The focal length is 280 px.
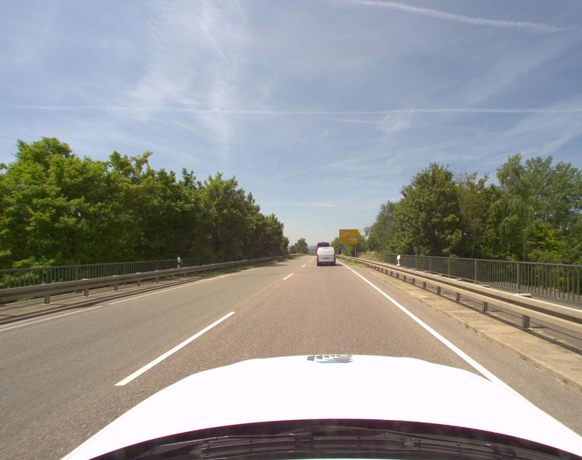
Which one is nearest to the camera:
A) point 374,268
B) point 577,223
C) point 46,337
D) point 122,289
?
point 46,337

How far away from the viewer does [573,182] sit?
31.7 metres

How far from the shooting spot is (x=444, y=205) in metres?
20.1

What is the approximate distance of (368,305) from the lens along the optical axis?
7332 millimetres

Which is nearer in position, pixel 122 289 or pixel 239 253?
pixel 122 289

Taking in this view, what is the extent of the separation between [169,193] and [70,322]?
1550cm

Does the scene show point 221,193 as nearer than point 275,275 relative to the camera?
No

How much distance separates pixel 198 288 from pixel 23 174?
35.2 feet

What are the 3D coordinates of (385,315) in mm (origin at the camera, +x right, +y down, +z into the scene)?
(2163, 1934, 6034)

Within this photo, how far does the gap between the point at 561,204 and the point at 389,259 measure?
85.1 feet

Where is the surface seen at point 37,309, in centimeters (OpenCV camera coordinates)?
(-688, 219, 852)

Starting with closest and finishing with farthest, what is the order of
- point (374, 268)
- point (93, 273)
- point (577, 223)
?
point (93, 273) < point (374, 268) < point (577, 223)

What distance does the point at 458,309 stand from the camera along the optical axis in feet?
19.9

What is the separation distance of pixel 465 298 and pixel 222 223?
27.6m

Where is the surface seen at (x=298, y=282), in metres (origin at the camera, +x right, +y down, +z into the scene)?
(0.42, 2.52, 13.36)

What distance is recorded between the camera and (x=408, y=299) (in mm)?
7920

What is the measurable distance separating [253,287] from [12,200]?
1058 centimetres

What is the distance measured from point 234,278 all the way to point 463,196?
64.4 feet

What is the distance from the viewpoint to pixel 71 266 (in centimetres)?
1312

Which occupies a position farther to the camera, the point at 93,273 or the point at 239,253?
the point at 239,253

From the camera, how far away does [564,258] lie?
92.3 ft

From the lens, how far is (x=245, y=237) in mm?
41137

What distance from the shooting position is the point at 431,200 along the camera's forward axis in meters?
20.0
